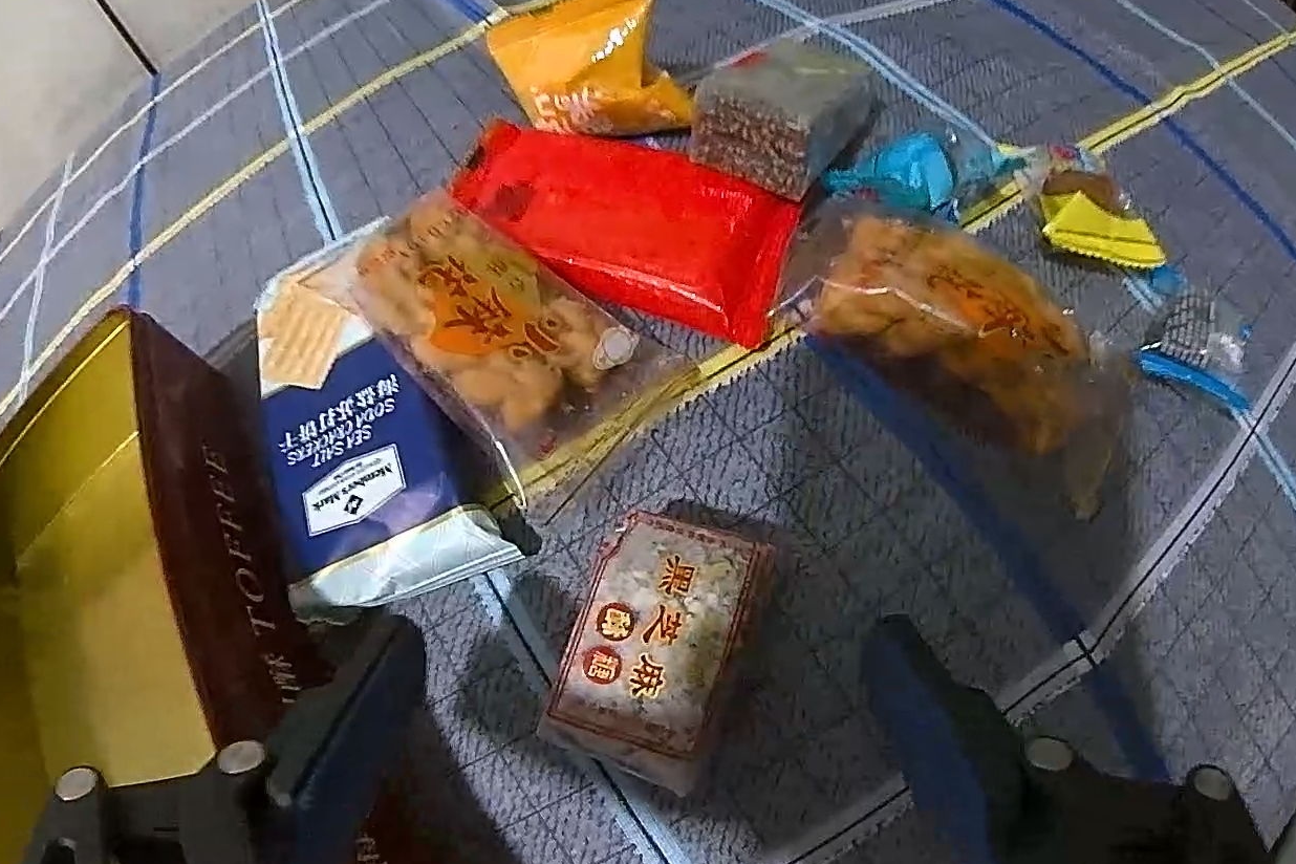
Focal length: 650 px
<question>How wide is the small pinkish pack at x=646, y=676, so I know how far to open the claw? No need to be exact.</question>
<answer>Approximately 3 centimeters</answer>
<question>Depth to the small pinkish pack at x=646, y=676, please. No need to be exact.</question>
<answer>Approximately 11 centimeters</answer>
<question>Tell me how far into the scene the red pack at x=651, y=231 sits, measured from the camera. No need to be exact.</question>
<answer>Approximately 17 centimeters</answer>
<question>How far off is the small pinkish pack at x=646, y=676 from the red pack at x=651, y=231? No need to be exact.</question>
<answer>Approximately 11 centimeters</answer>
